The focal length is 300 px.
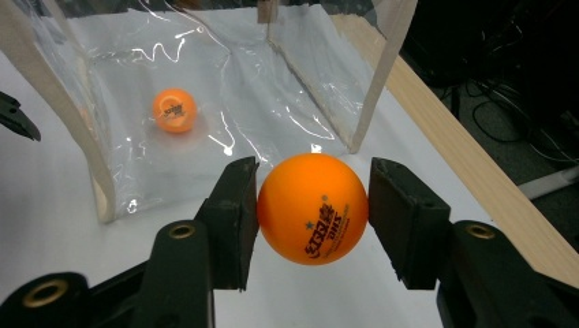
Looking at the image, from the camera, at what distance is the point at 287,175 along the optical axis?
8.3 centimetres

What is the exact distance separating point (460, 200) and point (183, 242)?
0.33 m

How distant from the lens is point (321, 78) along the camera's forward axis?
14.73 inches

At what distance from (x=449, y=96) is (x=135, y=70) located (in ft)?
5.07

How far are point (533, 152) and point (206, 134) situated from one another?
161.8cm

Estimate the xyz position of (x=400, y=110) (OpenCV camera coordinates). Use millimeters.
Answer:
(142, -68, 377)

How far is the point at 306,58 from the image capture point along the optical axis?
382 mm

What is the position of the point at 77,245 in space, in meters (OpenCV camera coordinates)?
(-0.159, 0.061, 0.221)

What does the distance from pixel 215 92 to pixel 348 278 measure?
23.4 centimetres

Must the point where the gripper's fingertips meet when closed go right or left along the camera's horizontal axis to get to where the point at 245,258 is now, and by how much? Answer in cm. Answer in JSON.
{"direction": "left", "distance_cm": 2.0}

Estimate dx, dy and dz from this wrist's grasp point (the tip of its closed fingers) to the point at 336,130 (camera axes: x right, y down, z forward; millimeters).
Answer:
(45, -43, 221)

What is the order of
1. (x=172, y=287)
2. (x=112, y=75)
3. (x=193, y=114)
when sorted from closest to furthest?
1. (x=172, y=287)
2. (x=193, y=114)
3. (x=112, y=75)

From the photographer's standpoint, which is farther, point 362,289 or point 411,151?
point 411,151

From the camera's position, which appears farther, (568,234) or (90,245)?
(568,234)

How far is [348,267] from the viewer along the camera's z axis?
251 millimetres

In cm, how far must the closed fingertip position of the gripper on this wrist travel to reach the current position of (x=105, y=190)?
15.1

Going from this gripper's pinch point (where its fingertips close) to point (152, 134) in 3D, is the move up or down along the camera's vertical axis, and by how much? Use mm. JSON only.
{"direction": "up", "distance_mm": 34}

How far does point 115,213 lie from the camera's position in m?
0.23

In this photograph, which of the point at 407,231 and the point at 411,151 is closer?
the point at 407,231

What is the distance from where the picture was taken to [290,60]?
0.38m

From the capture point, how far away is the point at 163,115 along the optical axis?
10.55 inches

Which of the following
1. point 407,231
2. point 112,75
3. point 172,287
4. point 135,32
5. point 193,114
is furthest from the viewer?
point 135,32

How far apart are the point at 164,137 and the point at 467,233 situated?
276 mm

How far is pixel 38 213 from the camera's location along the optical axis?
227 millimetres

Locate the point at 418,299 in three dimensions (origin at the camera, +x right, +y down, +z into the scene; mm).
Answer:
(108, 114, 246)

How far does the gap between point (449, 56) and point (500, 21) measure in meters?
0.32

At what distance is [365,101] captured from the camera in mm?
243
